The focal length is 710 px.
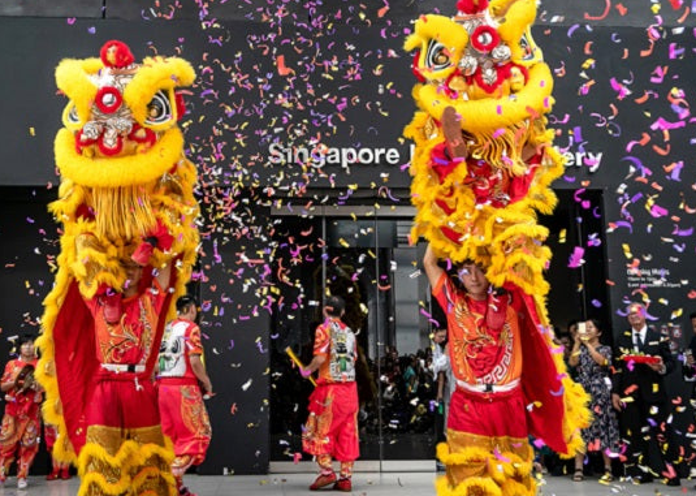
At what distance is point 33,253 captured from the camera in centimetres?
766

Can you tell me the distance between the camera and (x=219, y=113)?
7348mm

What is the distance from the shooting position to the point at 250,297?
7284mm

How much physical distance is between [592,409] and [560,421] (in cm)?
376

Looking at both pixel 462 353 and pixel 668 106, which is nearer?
pixel 462 353

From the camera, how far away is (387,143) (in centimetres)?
752

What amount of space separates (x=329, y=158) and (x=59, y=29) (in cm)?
318

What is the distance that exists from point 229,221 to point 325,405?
2.20 metres

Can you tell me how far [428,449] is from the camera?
798 centimetres

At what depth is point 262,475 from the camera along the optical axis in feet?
23.6

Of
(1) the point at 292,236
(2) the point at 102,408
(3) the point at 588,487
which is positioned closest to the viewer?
(2) the point at 102,408

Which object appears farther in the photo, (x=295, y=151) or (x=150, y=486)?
(x=295, y=151)

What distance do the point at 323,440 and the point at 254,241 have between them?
2193 millimetres

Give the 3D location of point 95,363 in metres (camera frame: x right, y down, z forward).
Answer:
(-1.42, 0.65, 3.93)

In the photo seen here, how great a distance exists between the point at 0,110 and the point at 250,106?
2574 millimetres

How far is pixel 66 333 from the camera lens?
3795 mm

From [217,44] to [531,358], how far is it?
17.1ft

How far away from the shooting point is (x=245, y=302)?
23.8 ft

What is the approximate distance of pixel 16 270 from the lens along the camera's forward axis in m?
7.59

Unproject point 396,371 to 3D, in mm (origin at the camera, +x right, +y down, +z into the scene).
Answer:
(524, 1363, 7935)

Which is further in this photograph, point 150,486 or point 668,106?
point 668,106

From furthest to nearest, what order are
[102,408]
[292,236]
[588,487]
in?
[292,236], [588,487], [102,408]

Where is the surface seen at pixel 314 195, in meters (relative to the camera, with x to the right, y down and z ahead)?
(-0.36, -0.55, 7.49)
